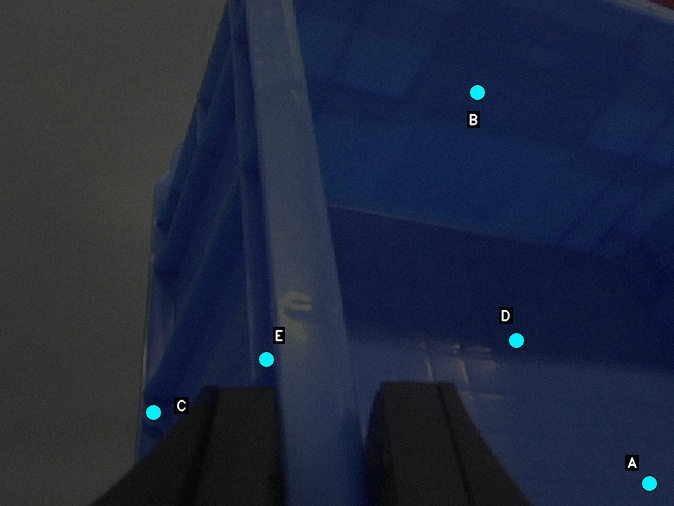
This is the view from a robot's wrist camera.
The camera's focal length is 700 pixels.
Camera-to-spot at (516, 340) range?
around 0.403 m
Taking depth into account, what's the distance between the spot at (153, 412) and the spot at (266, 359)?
around 0.284 m
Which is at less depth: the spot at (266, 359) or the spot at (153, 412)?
the spot at (266, 359)
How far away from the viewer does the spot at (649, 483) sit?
around 0.367 m
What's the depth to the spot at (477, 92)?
around 0.355 m
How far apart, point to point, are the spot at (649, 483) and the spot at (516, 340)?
around 0.095 m
